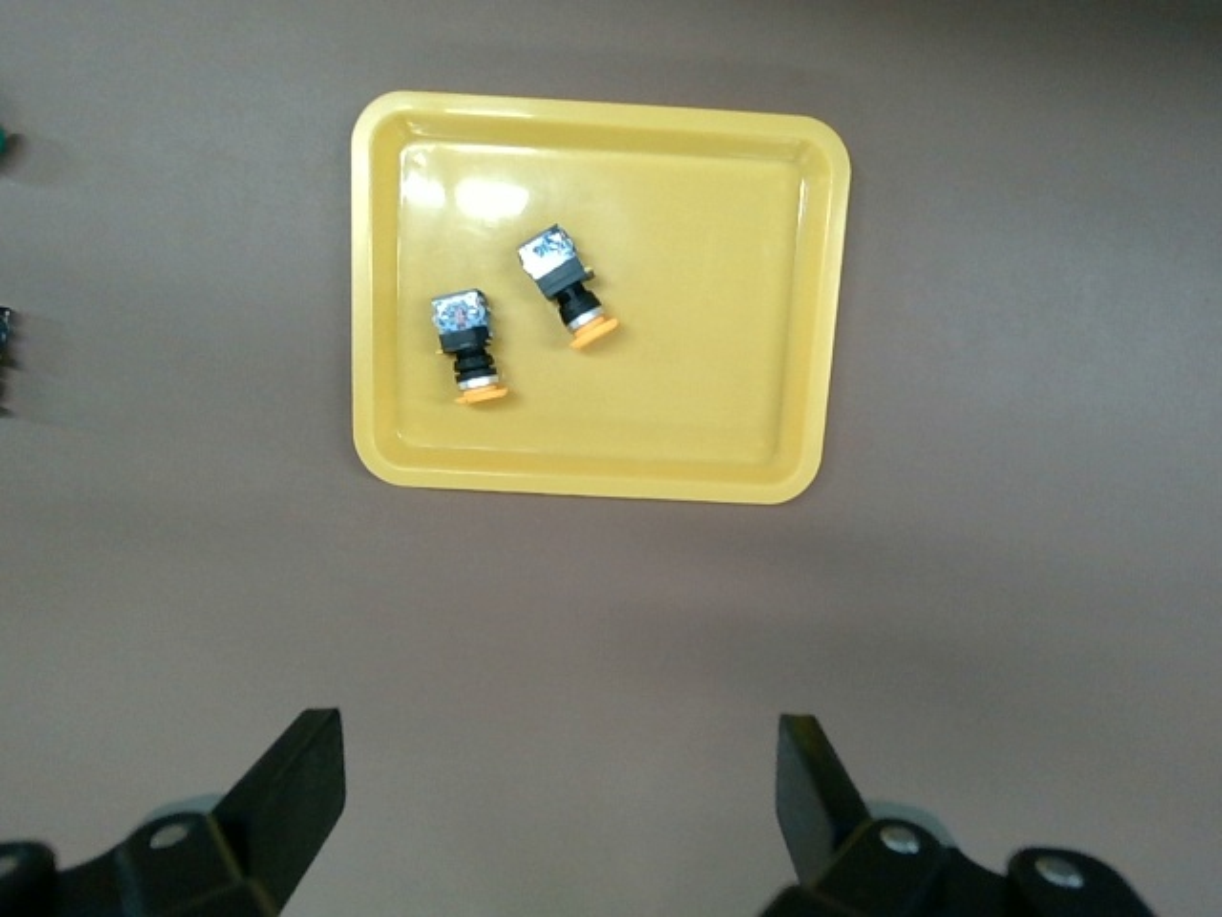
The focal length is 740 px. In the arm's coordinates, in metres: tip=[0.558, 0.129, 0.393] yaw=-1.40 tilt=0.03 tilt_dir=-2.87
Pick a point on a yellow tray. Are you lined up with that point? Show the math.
Yellow tray: at (701, 214)
Going straight down, the gripper lands at: (594, 464)
Error right in the image ≈ 0.078 m
Error up in the image ≈ 0.177 m
Image right, in the arm's axes = (cos(yaw), sin(yaw)) = (cos(-1.40), sin(-1.40)) = (0.170, -0.985)
Image up, in the arm's axes = (-sin(yaw), cos(yaw)) = (0.985, 0.170)
Move = error right × image right + error up × image up = 0.078 × (0.170, -0.985) + 0.177 × (0.985, 0.170) = (0.188, -0.047) m
Target = tip + move = (0.558, 0.129) + (0.188, -0.047) = (0.746, 0.082) m
Length of the move = √(0.188² + (-0.047)²) = 0.194 m
Lined up (within 0.02 m)? 0.194 ≥ 0.02, so no
